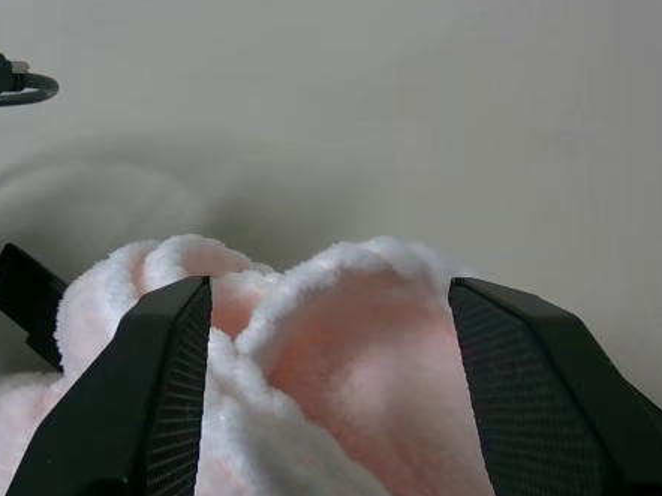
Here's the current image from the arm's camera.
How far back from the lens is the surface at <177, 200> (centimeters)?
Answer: About 23.5 centimetres
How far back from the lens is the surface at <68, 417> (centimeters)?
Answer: About 6.2 centimetres
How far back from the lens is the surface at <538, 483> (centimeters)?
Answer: About 7.4 centimetres
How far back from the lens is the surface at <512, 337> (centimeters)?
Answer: About 8.2 centimetres
